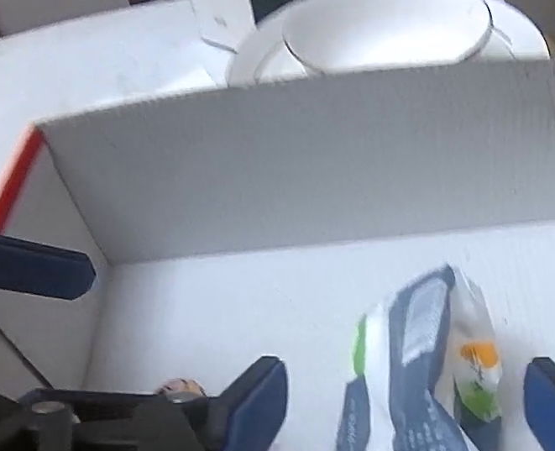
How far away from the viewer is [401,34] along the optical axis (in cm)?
36.4

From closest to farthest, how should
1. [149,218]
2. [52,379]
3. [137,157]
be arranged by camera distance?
1. [52,379]
2. [137,157]
3. [149,218]

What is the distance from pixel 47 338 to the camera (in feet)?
0.935

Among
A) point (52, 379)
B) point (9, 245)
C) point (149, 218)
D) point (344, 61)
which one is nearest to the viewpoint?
point (9, 245)

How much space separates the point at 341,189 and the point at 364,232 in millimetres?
33

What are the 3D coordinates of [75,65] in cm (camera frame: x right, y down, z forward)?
(-19.6, -14.9, 56.3)

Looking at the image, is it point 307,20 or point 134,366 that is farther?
point 307,20

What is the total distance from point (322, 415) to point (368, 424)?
2.13 inches

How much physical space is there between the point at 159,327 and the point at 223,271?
47 mm

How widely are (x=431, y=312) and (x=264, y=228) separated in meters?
0.140

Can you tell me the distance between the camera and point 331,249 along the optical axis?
33.9 cm

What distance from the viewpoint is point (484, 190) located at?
0.999ft

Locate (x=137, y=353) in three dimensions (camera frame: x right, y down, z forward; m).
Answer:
(-0.075, 0.066, 0.320)

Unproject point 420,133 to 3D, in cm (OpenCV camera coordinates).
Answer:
(6.6, -4.3, 28.5)

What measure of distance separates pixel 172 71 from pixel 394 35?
0.703ft

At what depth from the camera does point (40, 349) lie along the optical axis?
0.276m

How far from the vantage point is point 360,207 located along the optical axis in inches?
12.64

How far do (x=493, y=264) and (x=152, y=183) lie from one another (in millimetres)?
181

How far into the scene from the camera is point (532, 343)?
0.897ft

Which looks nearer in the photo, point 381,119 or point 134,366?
point 381,119

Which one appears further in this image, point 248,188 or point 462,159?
point 248,188

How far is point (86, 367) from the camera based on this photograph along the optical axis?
1.039 ft

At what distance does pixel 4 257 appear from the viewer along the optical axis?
0.630 ft
